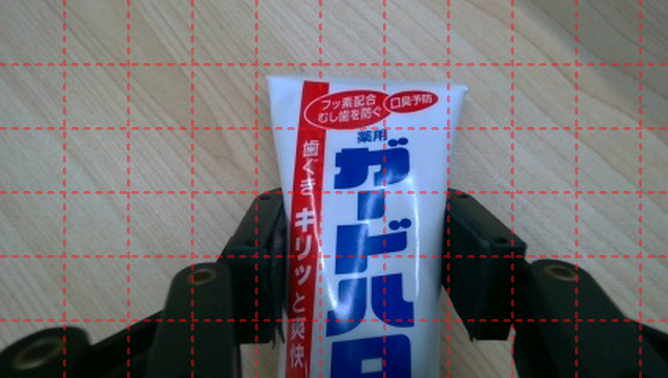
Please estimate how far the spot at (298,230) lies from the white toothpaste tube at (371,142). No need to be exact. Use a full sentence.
The direct distance between the spot at (298,230) and the white toothpaste tube at (371,142) works out to 26mm.
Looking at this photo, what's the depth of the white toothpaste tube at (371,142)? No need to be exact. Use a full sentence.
The scene depth at the white toothpaste tube at (371,142) is 80mm.
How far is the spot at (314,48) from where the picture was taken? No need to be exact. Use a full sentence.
Along the camera's viewing axis, the spot at (314,48) is 120mm out.
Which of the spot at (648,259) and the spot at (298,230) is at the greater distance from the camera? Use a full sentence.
Between the spot at (648,259) and the spot at (298,230), the greater distance from the camera belongs to the spot at (648,259).
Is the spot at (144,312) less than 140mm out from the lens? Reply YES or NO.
YES
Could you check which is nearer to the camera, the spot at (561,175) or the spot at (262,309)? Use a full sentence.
Between the spot at (561,175) and the spot at (262,309), the one that comes first in depth is the spot at (262,309).
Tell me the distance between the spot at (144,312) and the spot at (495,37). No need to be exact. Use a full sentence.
The vector from the spot at (144,312) to the spot at (495,37) has a length of 151mm.
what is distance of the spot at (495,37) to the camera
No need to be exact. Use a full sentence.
Relative to the camera, the spot at (495,37) sits at a depth of 122mm.
